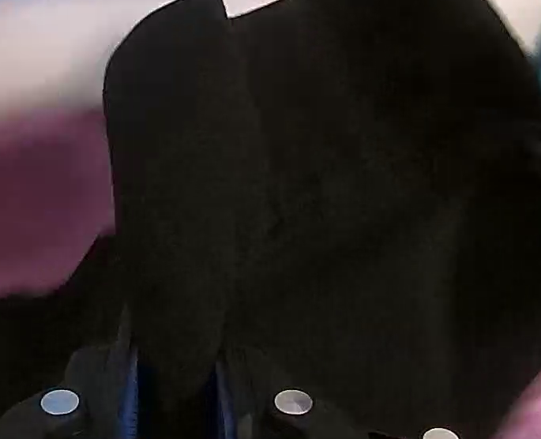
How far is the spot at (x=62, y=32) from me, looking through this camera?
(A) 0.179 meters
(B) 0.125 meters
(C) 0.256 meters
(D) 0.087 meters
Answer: (C)
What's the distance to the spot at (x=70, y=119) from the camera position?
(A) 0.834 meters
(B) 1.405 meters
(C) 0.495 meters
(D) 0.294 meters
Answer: (D)
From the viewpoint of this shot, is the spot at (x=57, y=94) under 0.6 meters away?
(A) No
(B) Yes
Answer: (B)
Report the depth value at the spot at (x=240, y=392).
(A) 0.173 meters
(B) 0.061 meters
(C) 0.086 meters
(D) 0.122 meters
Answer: (C)
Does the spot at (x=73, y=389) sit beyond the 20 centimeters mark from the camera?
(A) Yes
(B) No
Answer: (B)
